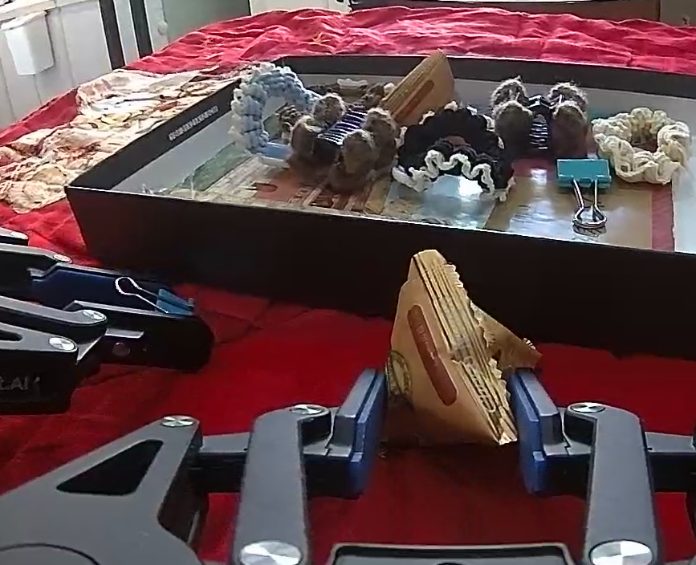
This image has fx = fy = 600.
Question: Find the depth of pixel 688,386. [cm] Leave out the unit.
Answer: 16.9

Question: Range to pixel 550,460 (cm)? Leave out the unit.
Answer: 9.4

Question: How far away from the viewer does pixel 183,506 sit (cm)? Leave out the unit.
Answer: 7.6

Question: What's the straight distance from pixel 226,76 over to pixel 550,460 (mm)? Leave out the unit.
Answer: 531

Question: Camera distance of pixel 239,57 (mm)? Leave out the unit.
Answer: 597

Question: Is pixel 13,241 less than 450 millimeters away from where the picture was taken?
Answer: yes

